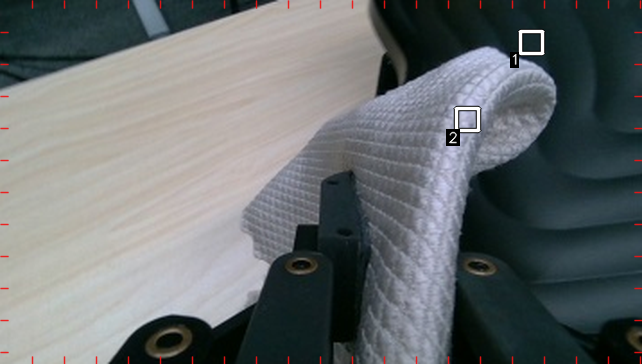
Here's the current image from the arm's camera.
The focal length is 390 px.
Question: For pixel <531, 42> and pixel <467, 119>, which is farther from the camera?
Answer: Pixel <531, 42>, by depth.

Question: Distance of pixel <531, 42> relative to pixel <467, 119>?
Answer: Around 0.145 meters.

